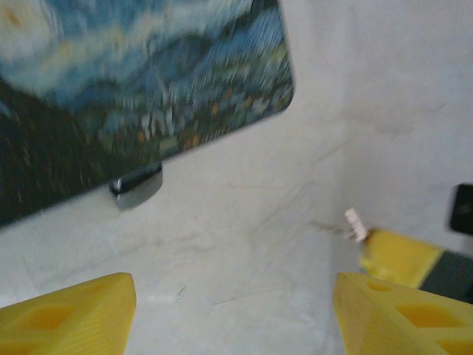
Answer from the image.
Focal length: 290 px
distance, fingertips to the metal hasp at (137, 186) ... 9.2 centimeters
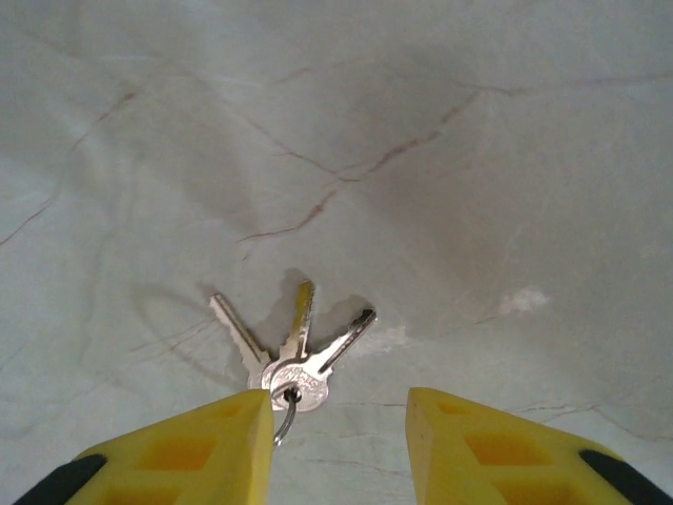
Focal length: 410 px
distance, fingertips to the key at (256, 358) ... 3.7 centimeters
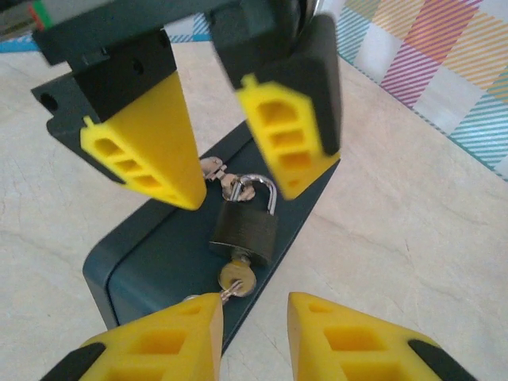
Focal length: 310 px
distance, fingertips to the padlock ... 6.1 centimeters
